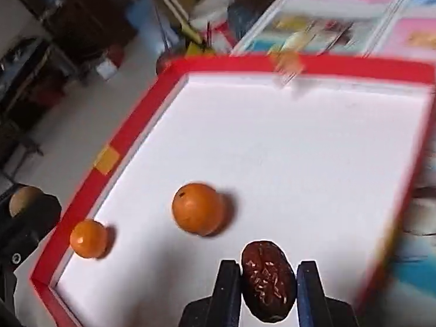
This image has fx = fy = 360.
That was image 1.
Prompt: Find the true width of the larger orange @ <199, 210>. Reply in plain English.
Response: Roughly 3.3 cm.

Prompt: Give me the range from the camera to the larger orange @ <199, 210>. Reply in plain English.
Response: Estimated at 21.0 cm.

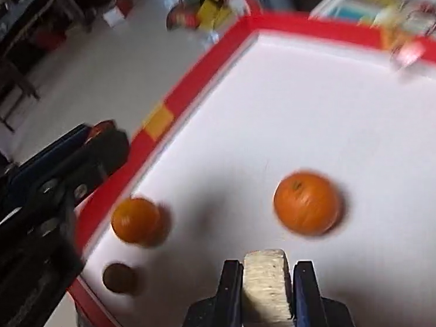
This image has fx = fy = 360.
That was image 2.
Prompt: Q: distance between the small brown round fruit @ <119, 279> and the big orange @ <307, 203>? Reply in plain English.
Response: That's roughly 12.6 cm.

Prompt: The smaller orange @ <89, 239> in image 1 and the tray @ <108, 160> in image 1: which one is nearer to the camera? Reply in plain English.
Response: The smaller orange is closer to the camera.

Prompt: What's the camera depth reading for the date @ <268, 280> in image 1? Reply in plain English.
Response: Estimated at 11.3 cm.

